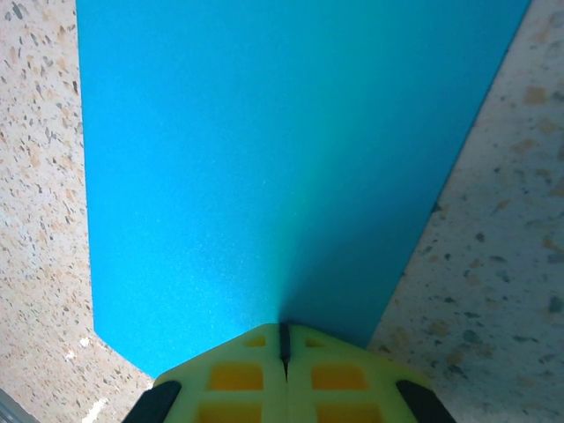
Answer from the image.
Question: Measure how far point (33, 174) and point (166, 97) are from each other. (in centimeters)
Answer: Around 8.1 centimeters.

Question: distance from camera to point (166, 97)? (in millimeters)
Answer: Around 86 millimeters.

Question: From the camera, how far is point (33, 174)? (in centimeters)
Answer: Estimated at 13.1 centimeters.

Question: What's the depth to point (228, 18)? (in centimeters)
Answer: It's 7.1 centimeters away.

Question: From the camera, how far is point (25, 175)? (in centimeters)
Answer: Looks like 13.4 centimeters.

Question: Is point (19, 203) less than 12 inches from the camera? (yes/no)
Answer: yes

